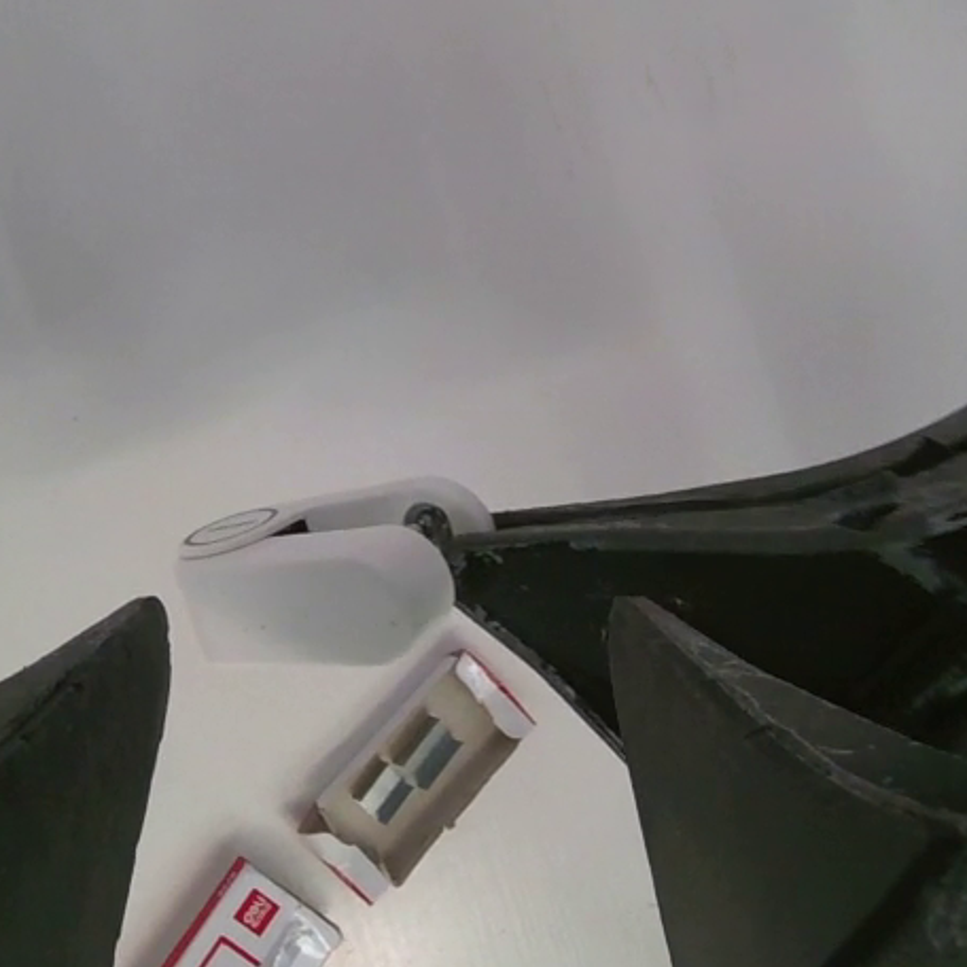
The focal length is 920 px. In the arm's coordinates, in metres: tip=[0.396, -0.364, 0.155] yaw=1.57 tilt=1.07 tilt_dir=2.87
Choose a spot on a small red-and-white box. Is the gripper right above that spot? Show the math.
Small red-and-white box: at (247, 959)
Spot straight below the gripper: (343, 619)
Gap right in the image: about 0.017 m, ignoring height (the point only appears left of the landing spot because of the viewpoint)
Gap up in the image: about -0.096 m
Image right, in the arm's axes = (cos(yaw), sin(yaw)) = (cos(1.57), sin(1.57)) = (0.001, 1.000)
Image up, in the arm's axes = (-sin(yaw), cos(yaw)) = (-1.000, 0.001)
Move = gap right * image right + gap up * image up = 0.017 * (0.001, 1.000) + (-0.096) * (-1.000, 0.001) = (0.096, 0.017) m
Target = tip + move = (0.396, -0.364) + (0.096, 0.017) = (0.492, -0.347) m
Distance to move = sqrt(0.096^2 + 0.017^2) = 0.097 m
Lined up (within 0.02 m)? 0.097 >= 0.02, so no
